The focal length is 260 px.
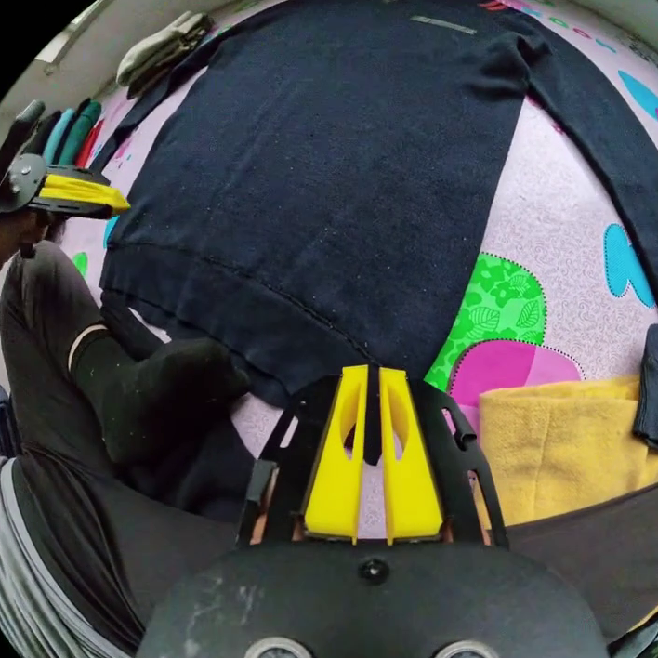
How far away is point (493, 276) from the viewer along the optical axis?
8.33 inches

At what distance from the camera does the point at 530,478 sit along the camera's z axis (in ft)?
0.51

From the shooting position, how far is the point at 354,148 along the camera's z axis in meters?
0.25

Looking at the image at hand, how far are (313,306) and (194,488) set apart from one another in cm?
28.6

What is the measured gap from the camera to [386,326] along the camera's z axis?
0.23 m

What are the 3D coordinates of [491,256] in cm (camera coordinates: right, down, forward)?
(14.8, -7.4, 21.2)

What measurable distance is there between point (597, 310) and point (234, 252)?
1.294ft

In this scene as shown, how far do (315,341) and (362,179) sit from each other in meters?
0.17

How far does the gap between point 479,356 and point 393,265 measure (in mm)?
116

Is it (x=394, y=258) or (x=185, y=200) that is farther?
(x=185, y=200)

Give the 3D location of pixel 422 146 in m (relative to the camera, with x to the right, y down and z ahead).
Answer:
(0.087, -0.194, 0.229)

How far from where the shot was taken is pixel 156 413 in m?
0.22

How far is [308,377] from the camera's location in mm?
255

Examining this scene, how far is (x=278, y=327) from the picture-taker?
269mm

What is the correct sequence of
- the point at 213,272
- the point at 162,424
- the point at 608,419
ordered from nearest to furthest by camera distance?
the point at 608,419
the point at 162,424
the point at 213,272

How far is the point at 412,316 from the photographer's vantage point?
0.23 meters

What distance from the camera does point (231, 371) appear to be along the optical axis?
25.3cm

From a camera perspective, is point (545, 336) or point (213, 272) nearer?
point (545, 336)

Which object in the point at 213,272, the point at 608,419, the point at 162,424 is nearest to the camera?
the point at 608,419

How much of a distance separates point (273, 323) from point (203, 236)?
6.09 inches

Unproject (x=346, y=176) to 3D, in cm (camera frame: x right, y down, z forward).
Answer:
(1.3, -15.9, 25.2)

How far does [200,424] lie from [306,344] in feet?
0.53
